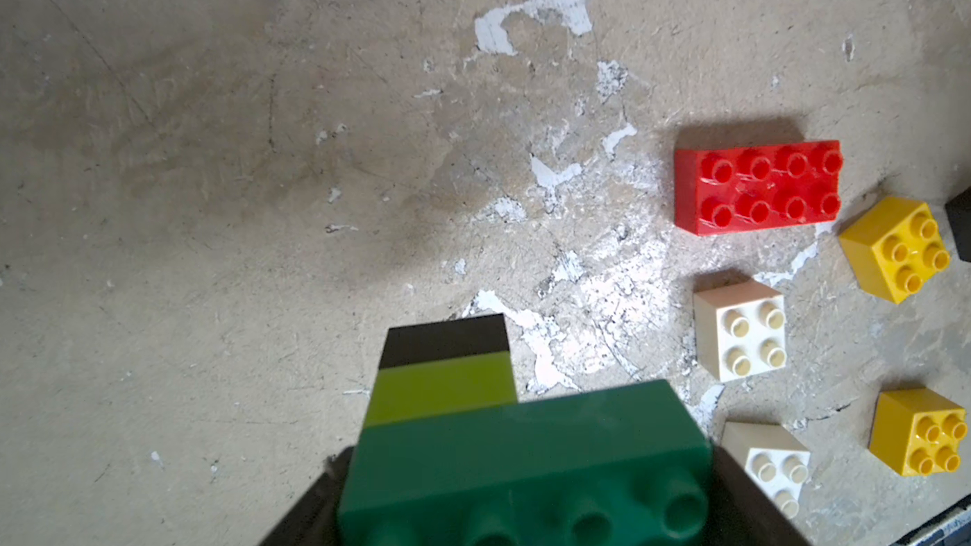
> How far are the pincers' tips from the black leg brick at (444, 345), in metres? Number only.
0.038
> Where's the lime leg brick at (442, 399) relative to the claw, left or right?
left
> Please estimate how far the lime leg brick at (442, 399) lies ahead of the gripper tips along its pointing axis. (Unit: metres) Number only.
0.008
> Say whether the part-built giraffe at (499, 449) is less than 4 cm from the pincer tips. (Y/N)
Y
